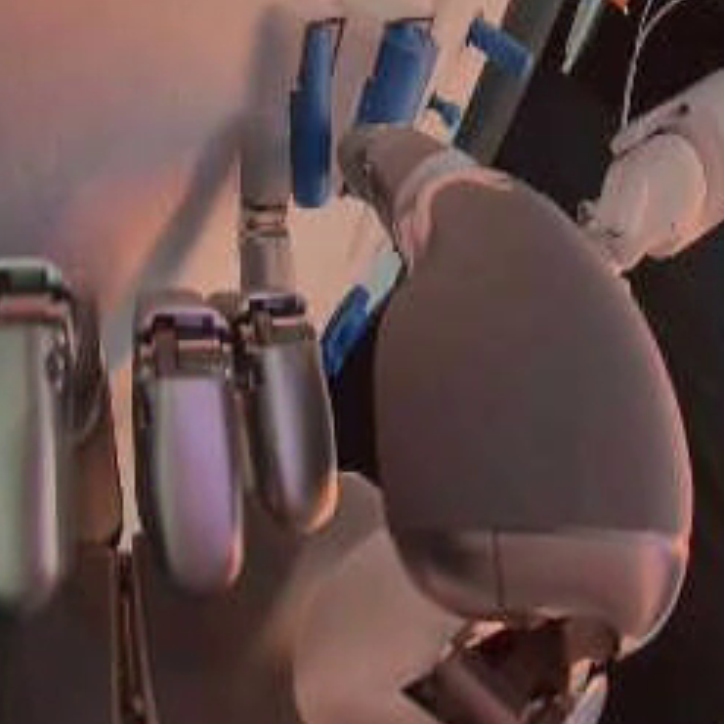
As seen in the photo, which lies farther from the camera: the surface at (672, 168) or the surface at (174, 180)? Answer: the surface at (672, 168)
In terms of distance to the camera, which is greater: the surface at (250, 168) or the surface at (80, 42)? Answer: the surface at (250, 168)
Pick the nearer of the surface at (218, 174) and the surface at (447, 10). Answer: the surface at (218, 174)
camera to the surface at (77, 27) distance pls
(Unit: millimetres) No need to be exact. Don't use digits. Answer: fifty-five millimetres
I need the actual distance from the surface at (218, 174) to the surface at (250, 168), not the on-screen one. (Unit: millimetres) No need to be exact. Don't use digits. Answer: fourteen millimetres
